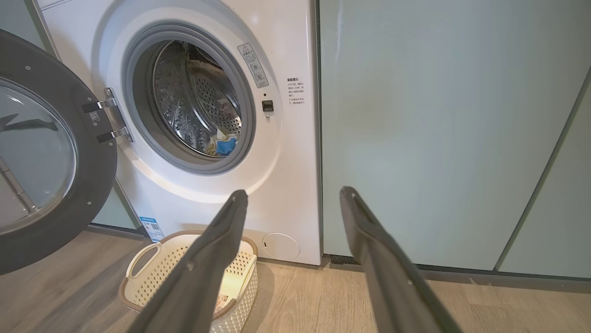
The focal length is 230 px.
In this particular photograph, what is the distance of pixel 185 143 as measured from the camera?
63.8 centimetres

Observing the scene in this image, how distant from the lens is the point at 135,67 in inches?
18.72

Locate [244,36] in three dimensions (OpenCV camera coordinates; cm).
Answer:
(-8.4, -22.5, 39.3)

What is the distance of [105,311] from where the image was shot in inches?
23.51

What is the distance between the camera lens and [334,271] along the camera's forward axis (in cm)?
64.4

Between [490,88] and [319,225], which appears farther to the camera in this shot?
[319,225]

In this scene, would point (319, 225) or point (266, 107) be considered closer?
point (266, 107)

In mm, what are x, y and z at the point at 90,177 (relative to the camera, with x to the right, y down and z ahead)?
(-459, 27, 500)

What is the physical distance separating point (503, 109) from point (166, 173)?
73.6 centimetres

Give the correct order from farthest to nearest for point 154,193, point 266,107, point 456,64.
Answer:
point 154,193
point 266,107
point 456,64

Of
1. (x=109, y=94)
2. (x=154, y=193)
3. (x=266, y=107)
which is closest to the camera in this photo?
(x=266, y=107)

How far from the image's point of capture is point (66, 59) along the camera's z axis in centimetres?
47.8

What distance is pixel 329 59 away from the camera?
14.54 inches

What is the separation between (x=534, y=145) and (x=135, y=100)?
2.646ft

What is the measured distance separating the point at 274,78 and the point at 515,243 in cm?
62.4

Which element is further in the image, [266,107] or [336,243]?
[336,243]

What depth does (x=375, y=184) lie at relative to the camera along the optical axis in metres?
0.466

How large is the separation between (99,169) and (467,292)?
3.149 feet

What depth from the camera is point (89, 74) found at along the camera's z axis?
19.08 inches

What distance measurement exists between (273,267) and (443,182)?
0.502 meters

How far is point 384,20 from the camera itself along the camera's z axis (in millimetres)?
327

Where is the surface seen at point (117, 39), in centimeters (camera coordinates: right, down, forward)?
(-35.5, -25.5, 44.3)

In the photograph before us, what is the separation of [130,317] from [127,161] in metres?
0.416
